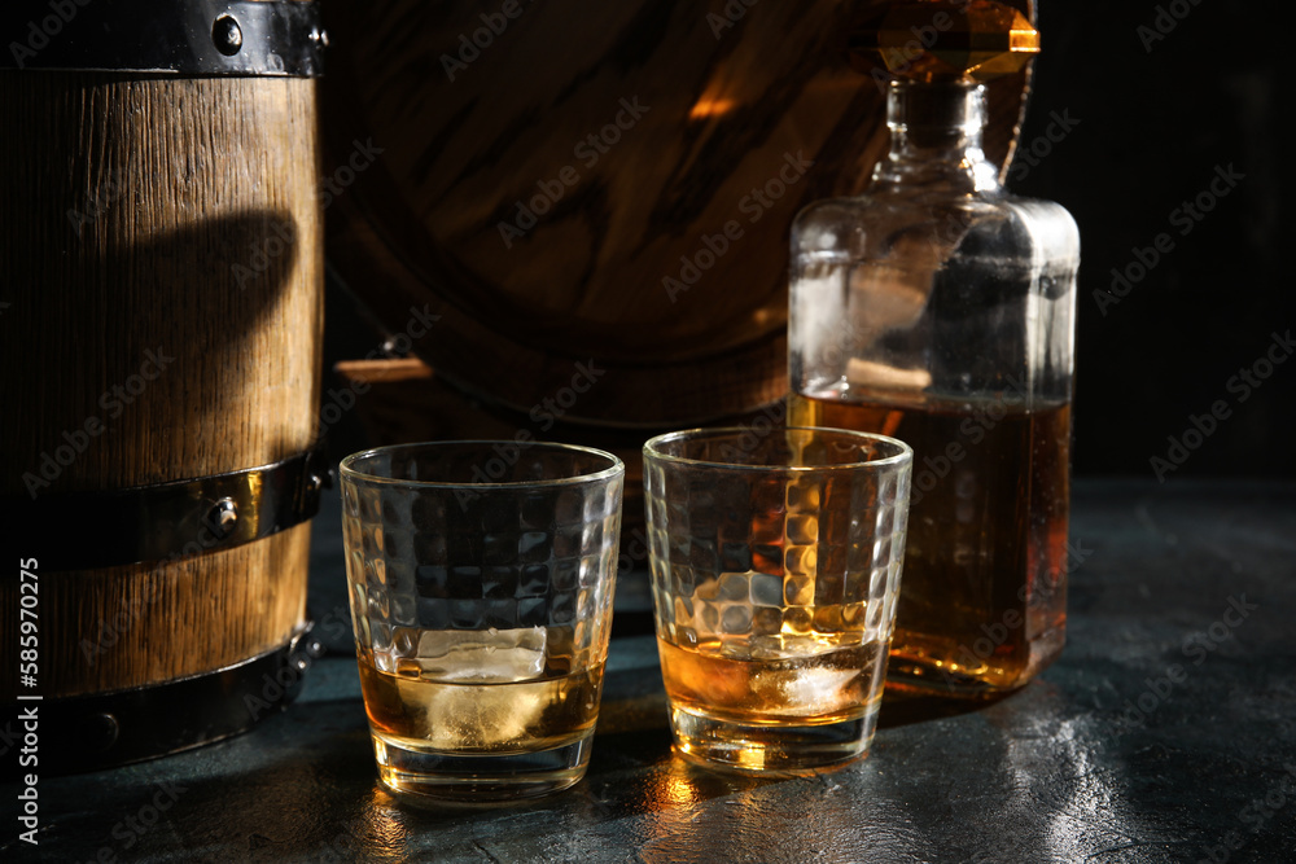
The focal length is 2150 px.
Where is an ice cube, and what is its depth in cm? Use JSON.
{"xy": [484, 654], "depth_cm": 62.4}
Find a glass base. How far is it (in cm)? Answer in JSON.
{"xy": [478, 773], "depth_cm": 62.9}
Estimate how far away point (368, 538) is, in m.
0.63
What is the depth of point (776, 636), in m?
0.65
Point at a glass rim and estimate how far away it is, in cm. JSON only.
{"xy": [484, 444], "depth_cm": 67.1}
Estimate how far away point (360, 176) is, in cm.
80.9
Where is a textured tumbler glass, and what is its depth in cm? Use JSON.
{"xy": [482, 610], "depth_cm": 61.9}
